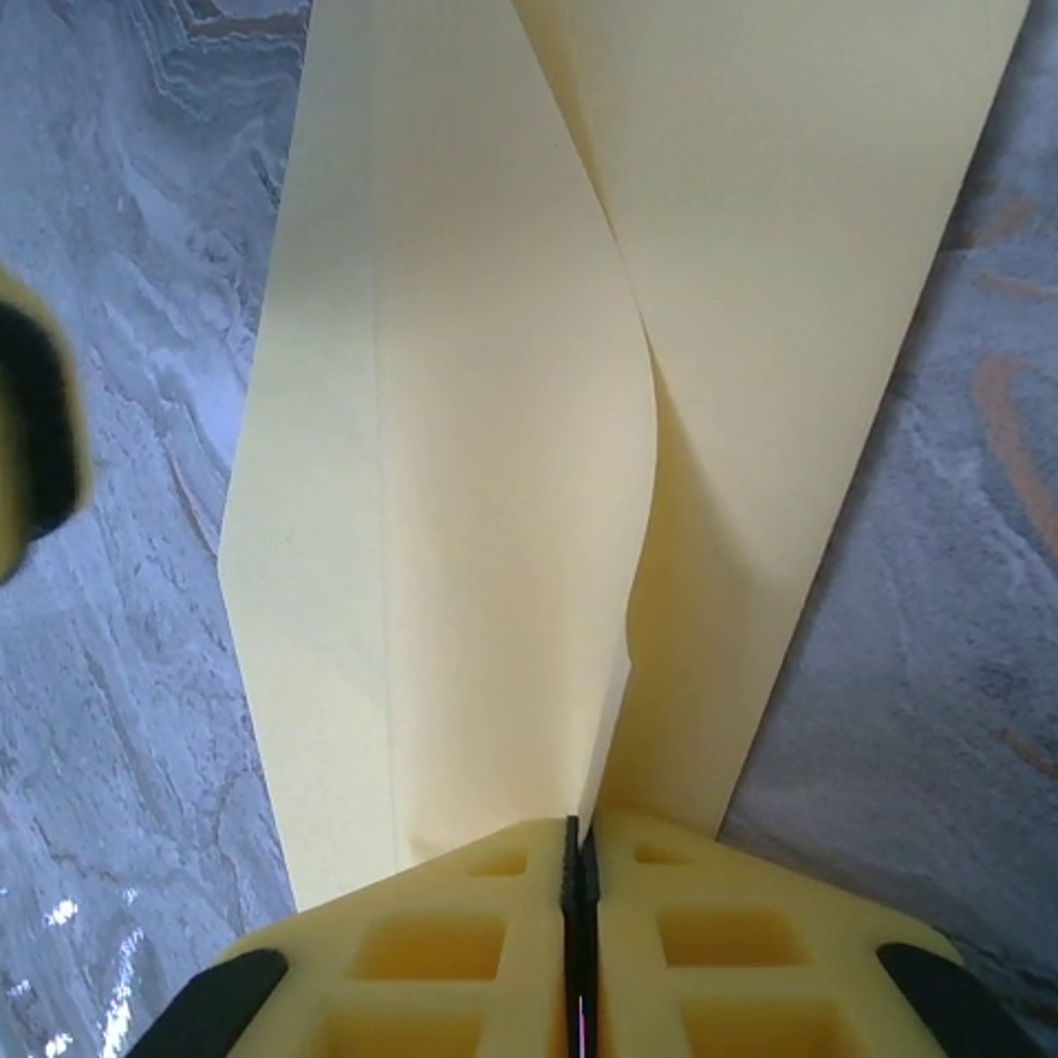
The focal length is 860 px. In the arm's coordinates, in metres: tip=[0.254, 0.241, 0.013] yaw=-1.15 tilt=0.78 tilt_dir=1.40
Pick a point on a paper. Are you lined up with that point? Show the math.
Paper: pixel (538, 186)
Where the gripper would land if it went straight down: (602, 845)
Offset right in the image ≈ -0.004 m
Offset up in the image ≈ 0.073 m
Image right, in the arm's axes = (cos(yaw), sin(yaw)) = (cos(-1.15), sin(-1.15)) = (0.408, -0.913)
Image up, in the arm's axes = (-sin(yaw), cos(yaw)) = (0.913, 0.408)
Move = offset right × image right + offset up × image up = -0.004 × (0.408, -0.913) + 0.073 × (0.913, 0.408) = (0.065, 0.033) m
Goal = tip + move = (0.254, 0.241) + (0.065, 0.033) = (0.319, 0.274) m
Distance to move = √(0.065² + 0.033²) = 0.073 m
Lined up (within 0.02 m)? 0.073 ≥ 0.02, so no
